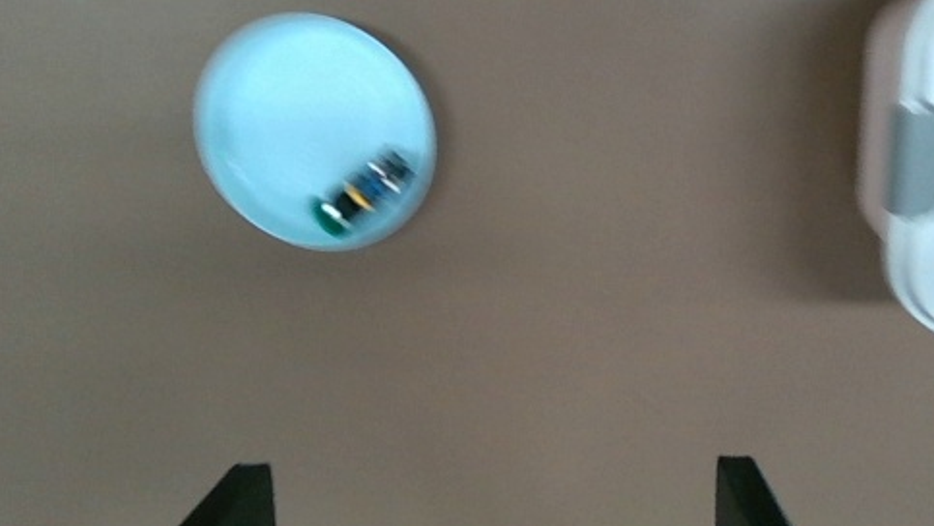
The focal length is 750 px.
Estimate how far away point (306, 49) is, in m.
0.585
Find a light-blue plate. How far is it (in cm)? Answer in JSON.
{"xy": [302, 97], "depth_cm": 59.6}
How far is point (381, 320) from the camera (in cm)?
64.4
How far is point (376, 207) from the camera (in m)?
0.581
